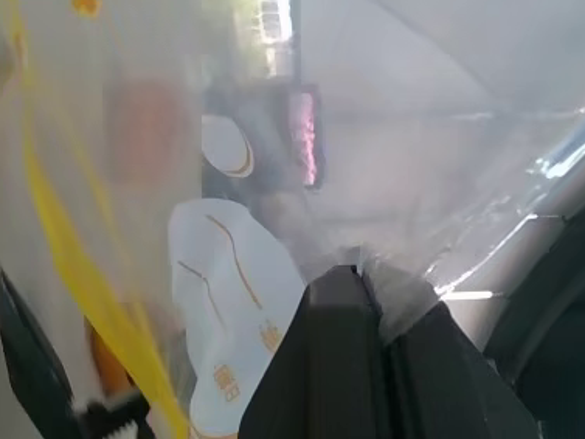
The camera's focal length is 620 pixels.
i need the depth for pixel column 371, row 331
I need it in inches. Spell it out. Three inches
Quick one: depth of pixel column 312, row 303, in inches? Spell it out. Three inches
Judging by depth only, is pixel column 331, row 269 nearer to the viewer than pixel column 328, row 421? No
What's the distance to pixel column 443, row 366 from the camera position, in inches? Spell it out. Three inches
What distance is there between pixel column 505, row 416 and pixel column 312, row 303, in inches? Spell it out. One inch
